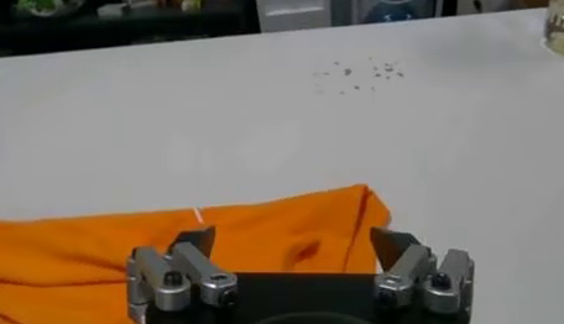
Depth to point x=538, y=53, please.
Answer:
It's 536 millimeters away.
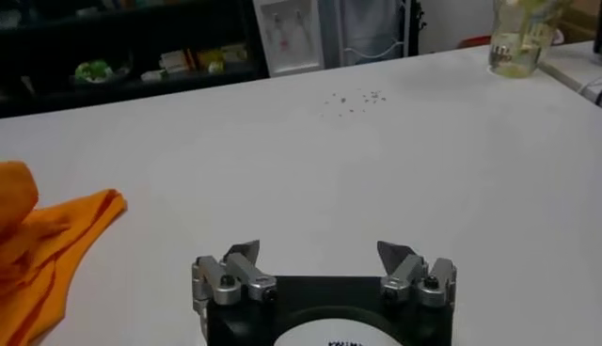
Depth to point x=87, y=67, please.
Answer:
It's 1769 millimeters away.
